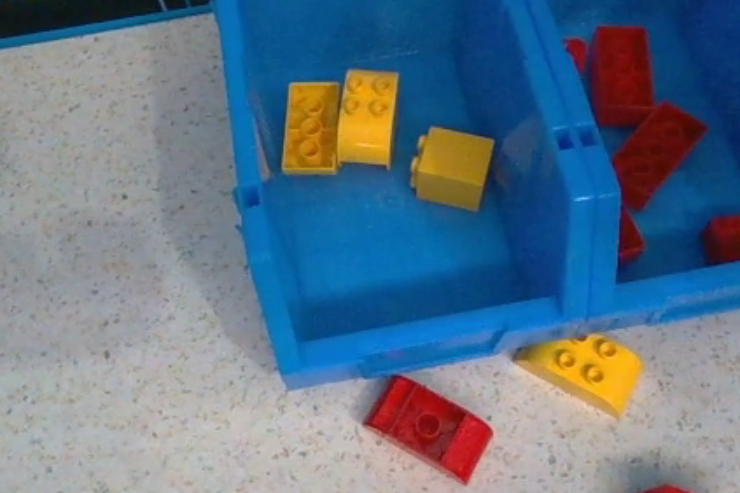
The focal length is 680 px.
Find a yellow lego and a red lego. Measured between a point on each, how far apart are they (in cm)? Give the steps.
Yellow lego: at (592, 368), depth ≈ 35.5 cm
Red lego: at (424, 423), depth ≈ 35.5 cm
Gap across the image ≈ 9.3 cm
Depth gap = 35.5 − 35.5 = 0.0 cm
Straight-line distance = √(gap across the image² + depth gap²) = √(9.3² + 0.0²) = 9.3 cm
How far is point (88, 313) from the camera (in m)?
0.405
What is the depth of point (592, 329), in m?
0.352
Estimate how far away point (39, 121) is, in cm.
45.9
